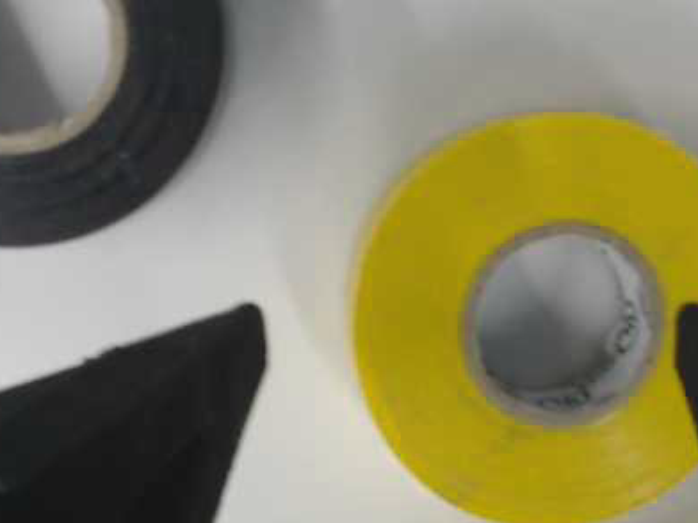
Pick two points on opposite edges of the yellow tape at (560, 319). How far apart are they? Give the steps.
Physical size: about 7.4 cm
Edges: (471, 511), (626, 121)
Apparent size = sqrt((626 - 471)^2 + (511 - 121)^2) = 420 px
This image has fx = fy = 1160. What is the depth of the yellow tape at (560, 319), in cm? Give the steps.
Depth = focal length * physical size / apparent size = 1160 * 7.4 / 420 = 20.4 cm
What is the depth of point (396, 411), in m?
0.20
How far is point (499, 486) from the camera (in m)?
0.21
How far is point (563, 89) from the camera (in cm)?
21.8
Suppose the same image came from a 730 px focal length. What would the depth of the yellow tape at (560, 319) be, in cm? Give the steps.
Depth = focal length * physical size / apparent size = 730 * 7.4 / 420 = 12.9 cm
